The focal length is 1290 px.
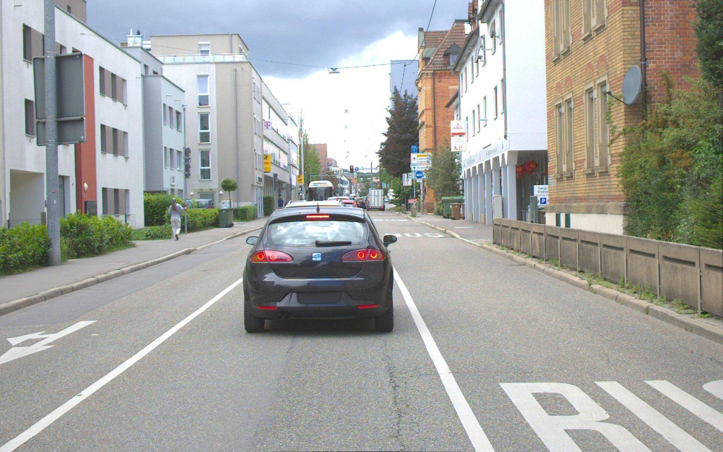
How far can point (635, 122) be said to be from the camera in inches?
1097

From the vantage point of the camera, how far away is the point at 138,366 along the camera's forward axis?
12.4 m

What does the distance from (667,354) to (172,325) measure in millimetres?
6503

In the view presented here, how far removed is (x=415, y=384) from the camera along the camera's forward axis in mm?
10977

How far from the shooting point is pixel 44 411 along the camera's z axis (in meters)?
9.82

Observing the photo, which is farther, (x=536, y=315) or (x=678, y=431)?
(x=536, y=315)

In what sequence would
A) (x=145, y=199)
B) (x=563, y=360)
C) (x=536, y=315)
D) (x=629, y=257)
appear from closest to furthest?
(x=563, y=360) → (x=536, y=315) → (x=629, y=257) → (x=145, y=199)

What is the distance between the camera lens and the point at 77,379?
38.3ft

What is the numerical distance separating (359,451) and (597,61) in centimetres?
2558

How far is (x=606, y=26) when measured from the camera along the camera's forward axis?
99.8 ft

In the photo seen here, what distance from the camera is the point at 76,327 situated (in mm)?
16545

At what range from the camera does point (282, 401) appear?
987 cm

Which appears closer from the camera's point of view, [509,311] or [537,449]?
[537,449]

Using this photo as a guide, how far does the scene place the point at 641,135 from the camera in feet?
90.7

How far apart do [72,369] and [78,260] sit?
64.1 ft

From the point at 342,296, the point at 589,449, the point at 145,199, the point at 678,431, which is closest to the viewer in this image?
the point at 589,449

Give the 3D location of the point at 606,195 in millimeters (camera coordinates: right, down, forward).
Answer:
(6036, -624, 31549)

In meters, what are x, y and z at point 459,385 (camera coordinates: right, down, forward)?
(0.85, 1.37, 10.85)

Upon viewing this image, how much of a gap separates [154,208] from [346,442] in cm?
6621

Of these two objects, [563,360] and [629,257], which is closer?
[563,360]

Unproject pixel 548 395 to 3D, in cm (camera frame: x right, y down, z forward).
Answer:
(151, 138, 1027)

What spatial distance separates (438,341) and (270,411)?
4683 mm

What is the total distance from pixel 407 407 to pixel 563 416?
119 centimetres
